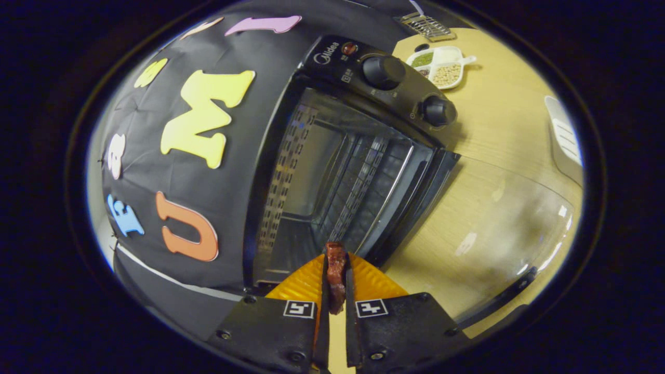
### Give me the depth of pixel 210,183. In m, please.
0.408

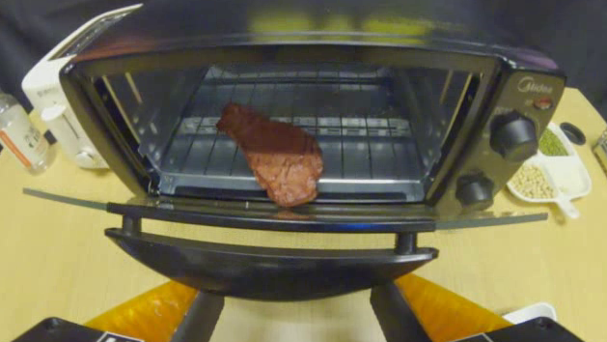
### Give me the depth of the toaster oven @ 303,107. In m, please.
0.335

